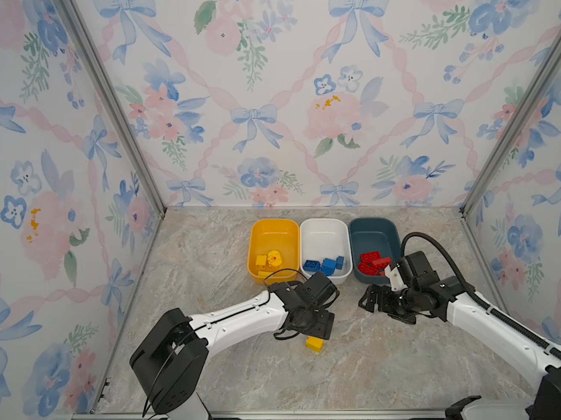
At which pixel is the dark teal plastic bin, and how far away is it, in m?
(380, 235), 1.134 m
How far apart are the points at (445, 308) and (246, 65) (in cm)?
78.2
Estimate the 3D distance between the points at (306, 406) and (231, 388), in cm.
19.7
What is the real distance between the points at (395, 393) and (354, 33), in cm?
92.7
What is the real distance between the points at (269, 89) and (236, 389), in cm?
83.2
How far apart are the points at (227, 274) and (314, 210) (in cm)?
42.1
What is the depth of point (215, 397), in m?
0.810
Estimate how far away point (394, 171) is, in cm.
114.9
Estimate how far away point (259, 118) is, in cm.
98.7
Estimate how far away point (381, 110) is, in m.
0.967
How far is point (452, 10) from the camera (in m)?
0.776
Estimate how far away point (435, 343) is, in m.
0.903
